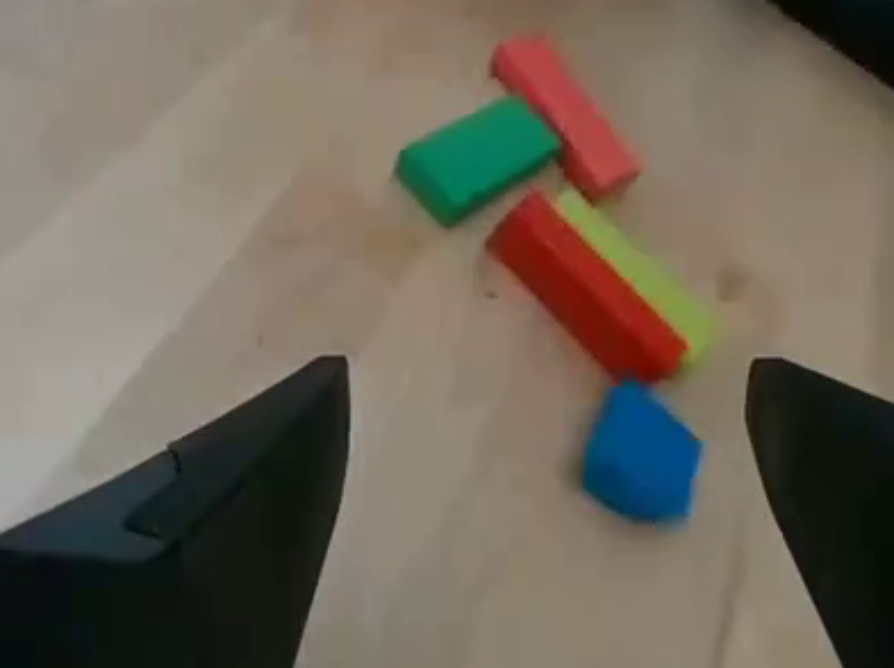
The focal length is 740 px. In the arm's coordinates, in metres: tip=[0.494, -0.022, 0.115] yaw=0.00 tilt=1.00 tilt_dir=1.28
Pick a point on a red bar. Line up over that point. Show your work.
Red bar: at (581, 287)
Going straight down, the gripper lands at: (346, 562)
Offset right in the picture ≈ 0.065 m
Offset up in the picture ≈ 0.089 m
Picture right, in the arm's axes = (cos(yaw), sin(yaw)) = (cos(0.00), sin(0.00)) = (1.000, 0.000)
Picture up, in the arm's axes = (-sin(yaw), cos(yaw)) = (0.000, 1.000)
Move = offset right × picture right + offset up × picture up = 0.065 × (1.000, 0.000) + 0.089 × (0.000, 1.000) = (0.065, 0.089) m
Goal = tip + move = (0.494, -0.022) + (0.065, 0.089) = (0.559, 0.067) m
Length of the move = √(0.065² + 0.089²) = 0.110 m
Already lined up (within 0.02 m)? 0.110 ≥ 0.02, so no
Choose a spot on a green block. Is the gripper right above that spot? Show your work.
Green block: at (474, 160)
Going straight down, the gripper lands at: (346, 562)
Offset right in the picture ≈ 0.028 m
Offset up in the picture ≈ 0.137 m
Picture right, in the arm's axes = (cos(yaw), sin(yaw)) = (cos(0.00), sin(0.00)) = (1.000, 0.000)
Picture up, in the arm's axes = (-sin(yaw), cos(yaw)) = (0.000, 1.000)
Move = offset right × picture right + offset up × picture up = 0.028 × (1.000, 0.000) + 0.137 × (0.000, 1.000) = (0.028, 0.137) m
Goal = tip + move = (0.494, -0.022) + (0.028, 0.137) = (0.522, 0.115) m
Length of the move = √(0.028² + 0.137²) = 0.140 m
Lined up (within 0.02 m)? 0.140 ≥ 0.02, so no
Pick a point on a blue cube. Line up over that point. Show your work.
Blue cube: at (638, 455)
Going straight down, the gripper lands at: (346, 562)
Offset right in the picture ≈ 0.084 m
Offset up in the picture ≈ 0.035 m
Picture right, in the arm's axes = (cos(yaw), sin(yaw)) = (cos(0.00), sin(0.00)) = (1.000, 0.000)
Picture up, in the arm's axes = (-sin(yaw), cos(yaw)) = (0.000, 1.000)
Move = offset right × picture right + offset up × picture up = 0.084 × (1.000, 0.000) + 0.035 × (0.000, 1.000) = (0.084, 0.035) m
Goal = tip + move = (0.494, -0.022) + (0.084, 0.035) = (0.578, 0.013) m
Length of the move = √(0.084² + 0.035²) = 0.091 m
Already lined up (within 0.02 m)? 0.091 ≥ 0.02, so no
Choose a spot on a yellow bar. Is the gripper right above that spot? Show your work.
Yellow bar: at (649, 280)
Going straight down, the gripper lands at: (346, 562)
Offset right in the picture ≈ 0.095 m
Offset up in the picture ≈ 0.101 m
Picture right, in the arm's axes = (cos(yaw), sin(yaw)) = (cos(0.00), sin(0.00)) = (1.000, 0.000)
Picture up, in the arm's axes = (-sin(yaw), cos(yaw)) = (0.000, 1.000)
Move = offset right × picture right + offset up × picture up = 0.095 × (1.000, 0.000) + 0.101 × (0.000, 1.000) = (0.095, 0.101) m
Goal = tip + move = (0.494, -0.022) + (0.095, 0.101) = (0.589, 0.079) m
Length of the move = √(0.095² + 0.101²) = 0.139 m
Lined up (within 0.02 m)? 0.139 ≥ 0.02, so no
